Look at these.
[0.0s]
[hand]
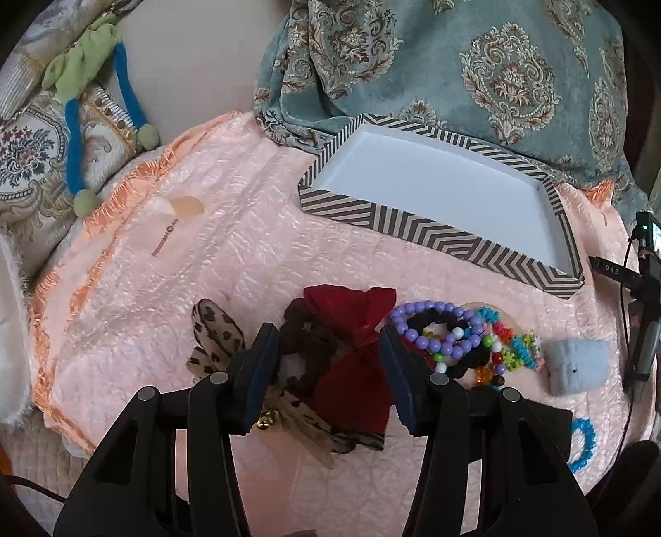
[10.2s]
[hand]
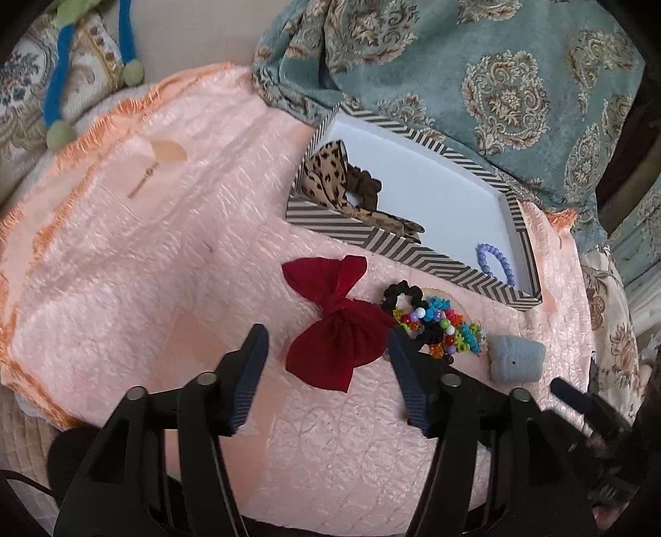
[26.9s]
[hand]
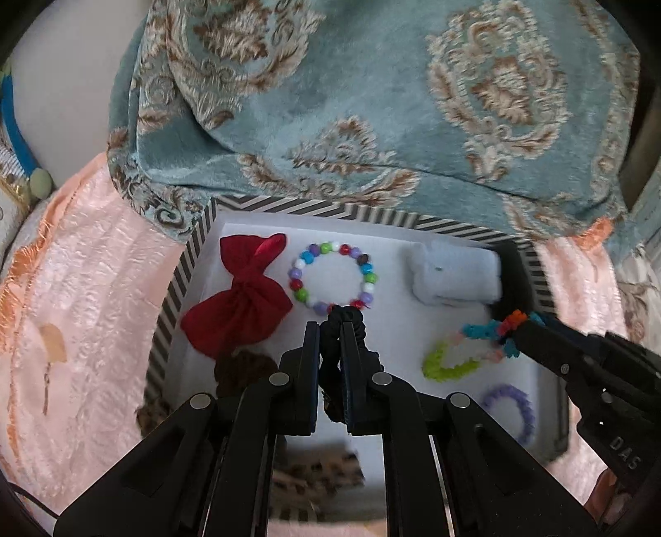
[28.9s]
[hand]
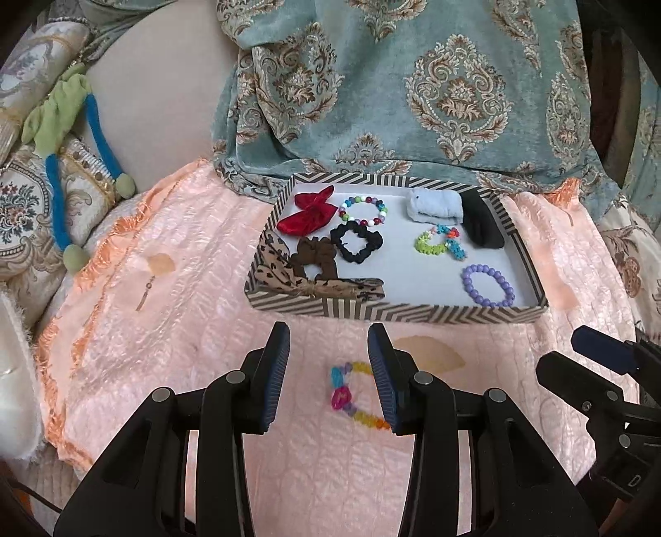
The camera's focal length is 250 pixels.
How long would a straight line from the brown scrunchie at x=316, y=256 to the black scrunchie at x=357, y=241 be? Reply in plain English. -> approx 6.5 centimeters
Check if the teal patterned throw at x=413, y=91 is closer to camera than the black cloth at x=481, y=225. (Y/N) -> N
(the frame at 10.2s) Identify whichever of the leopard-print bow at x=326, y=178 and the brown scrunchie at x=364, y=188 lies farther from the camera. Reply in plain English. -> The brown scrunchie, I'd say.
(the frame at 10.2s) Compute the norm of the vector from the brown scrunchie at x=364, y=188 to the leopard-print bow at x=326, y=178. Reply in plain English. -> I'd say 5.7 centimeters.
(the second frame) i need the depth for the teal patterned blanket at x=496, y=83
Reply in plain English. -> Close to 29.7 centimeters.
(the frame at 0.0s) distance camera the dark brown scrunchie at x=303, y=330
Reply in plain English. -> The depth is 16.9 centimeters.
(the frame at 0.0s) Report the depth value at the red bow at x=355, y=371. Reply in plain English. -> It's 14.3 centimeters away.
